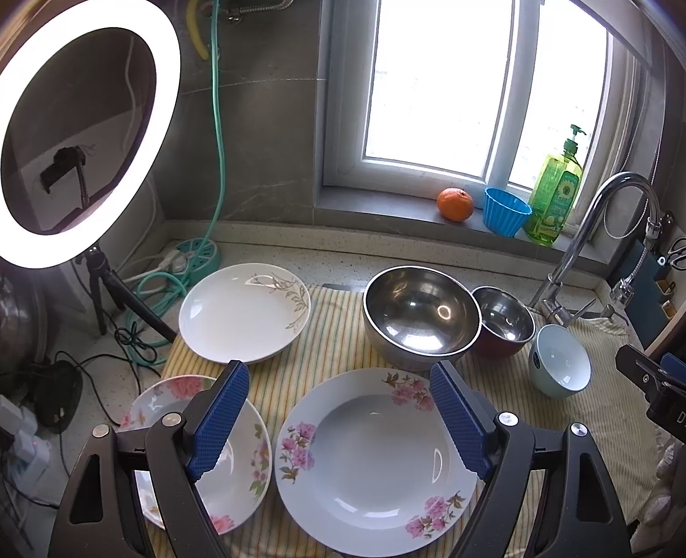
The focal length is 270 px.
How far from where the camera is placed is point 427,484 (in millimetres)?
203

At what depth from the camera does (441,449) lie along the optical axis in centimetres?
22.7

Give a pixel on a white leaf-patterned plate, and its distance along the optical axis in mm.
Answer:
[244,318], 357 mm

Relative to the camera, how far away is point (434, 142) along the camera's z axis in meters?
0.53

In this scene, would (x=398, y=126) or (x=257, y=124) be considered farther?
(x=398, y=126)

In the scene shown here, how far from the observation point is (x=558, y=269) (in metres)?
0.35

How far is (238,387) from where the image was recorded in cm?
9.7

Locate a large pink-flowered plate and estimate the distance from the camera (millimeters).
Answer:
(374,460), 228 millimeters

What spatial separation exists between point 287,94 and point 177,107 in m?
0.21

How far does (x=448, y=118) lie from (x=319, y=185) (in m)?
0.32

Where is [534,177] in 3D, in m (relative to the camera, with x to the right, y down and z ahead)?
(0.499, -0.271, 0.549)

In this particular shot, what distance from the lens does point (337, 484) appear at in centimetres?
20.7

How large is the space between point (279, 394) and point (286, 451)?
0.07 m

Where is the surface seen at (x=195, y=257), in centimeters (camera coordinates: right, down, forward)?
(-25.4, -4.0, 42.2)

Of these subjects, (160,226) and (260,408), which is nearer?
(260,408)

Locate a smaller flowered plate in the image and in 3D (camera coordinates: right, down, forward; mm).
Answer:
(242, 478), at (-95, 187, 195)

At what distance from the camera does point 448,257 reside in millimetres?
523

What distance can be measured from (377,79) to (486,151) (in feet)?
0.95

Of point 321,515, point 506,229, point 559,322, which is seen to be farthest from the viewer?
point 506,229

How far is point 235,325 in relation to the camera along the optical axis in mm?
345
